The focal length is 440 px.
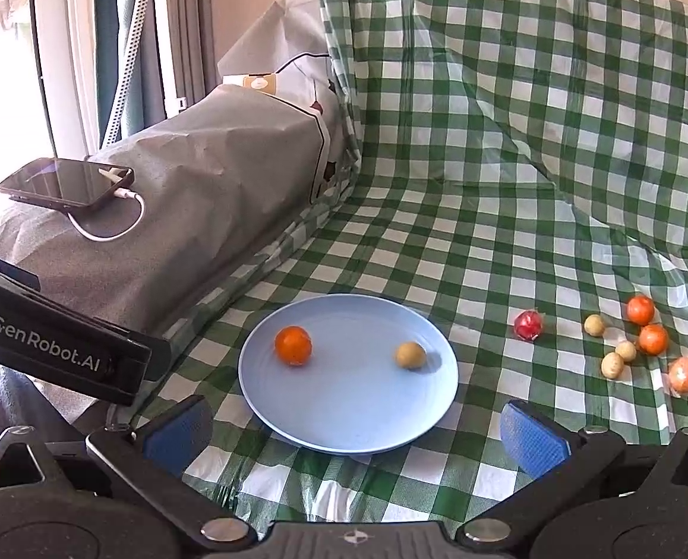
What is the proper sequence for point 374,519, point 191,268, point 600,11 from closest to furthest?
point 374,519
point 191,268
point 600,11

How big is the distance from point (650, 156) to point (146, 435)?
761 millimetres

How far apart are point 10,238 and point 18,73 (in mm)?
887

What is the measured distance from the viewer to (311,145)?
62.3 centimetres

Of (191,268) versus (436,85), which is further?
(436,85)

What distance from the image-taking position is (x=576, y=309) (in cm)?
49.1

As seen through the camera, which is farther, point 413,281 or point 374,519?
point 413,281

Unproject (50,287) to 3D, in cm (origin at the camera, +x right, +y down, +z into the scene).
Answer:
(-24.2, 0.4, 30.9)

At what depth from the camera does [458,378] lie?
0.407m

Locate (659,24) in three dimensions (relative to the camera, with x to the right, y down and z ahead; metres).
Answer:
(0.508, -0.427, 0.499)

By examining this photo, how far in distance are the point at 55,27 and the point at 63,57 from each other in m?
0.089

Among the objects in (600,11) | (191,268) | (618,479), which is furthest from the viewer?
(600,11)

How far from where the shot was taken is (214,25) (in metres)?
0.996

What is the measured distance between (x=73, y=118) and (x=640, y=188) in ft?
4.235

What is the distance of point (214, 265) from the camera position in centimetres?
49.1

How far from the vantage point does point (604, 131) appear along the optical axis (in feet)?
1.949

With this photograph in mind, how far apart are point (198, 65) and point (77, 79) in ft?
1.103

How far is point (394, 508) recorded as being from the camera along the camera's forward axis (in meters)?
0.300

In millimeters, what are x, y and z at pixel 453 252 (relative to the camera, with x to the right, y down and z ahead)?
(147, -37, 588)

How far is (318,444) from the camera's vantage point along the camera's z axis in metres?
0.338

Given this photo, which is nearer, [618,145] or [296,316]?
[296,316]

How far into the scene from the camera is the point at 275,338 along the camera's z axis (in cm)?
41.7

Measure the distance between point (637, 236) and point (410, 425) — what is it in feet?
1.656
